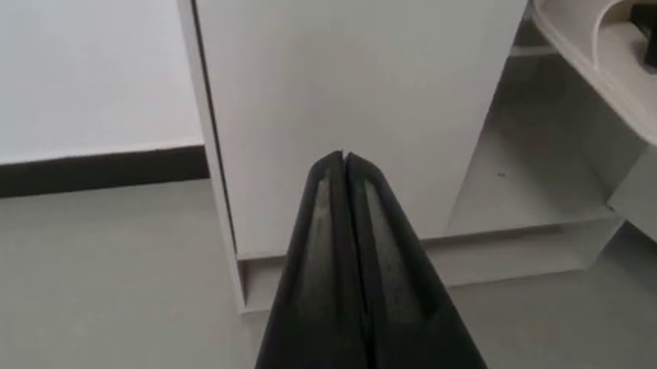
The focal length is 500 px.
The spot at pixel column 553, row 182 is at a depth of 55.9cm.
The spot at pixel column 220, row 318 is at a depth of 55.9cm.
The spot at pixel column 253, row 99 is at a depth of 33.2cm.
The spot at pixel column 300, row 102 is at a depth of 34.2cm.
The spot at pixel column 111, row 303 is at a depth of 56.0cm.
